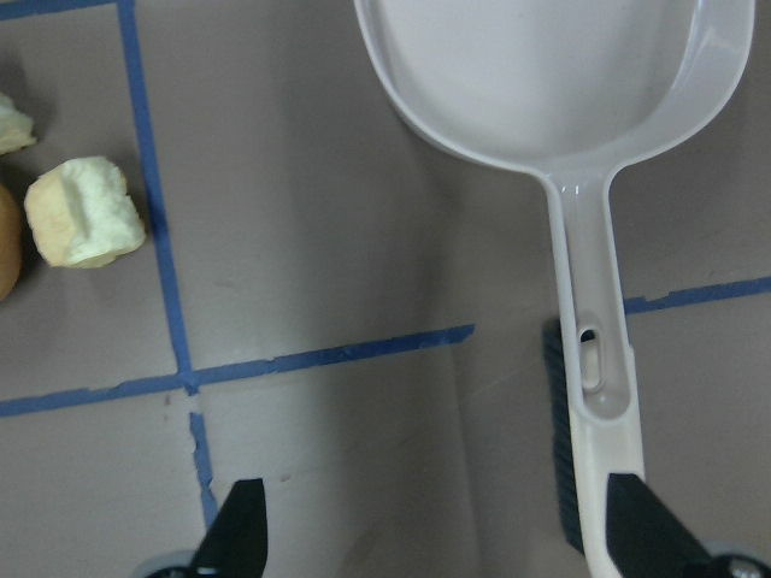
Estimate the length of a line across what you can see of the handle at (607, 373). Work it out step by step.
Actual size ≈ 3.3 cm
Edges: (566, 378), (634, 370)
Apparent size = √((634 - 566)² + (378 - 370)²) = 68 px
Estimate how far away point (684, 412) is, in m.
0.364
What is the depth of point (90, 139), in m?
0.344
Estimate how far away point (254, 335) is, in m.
0.354
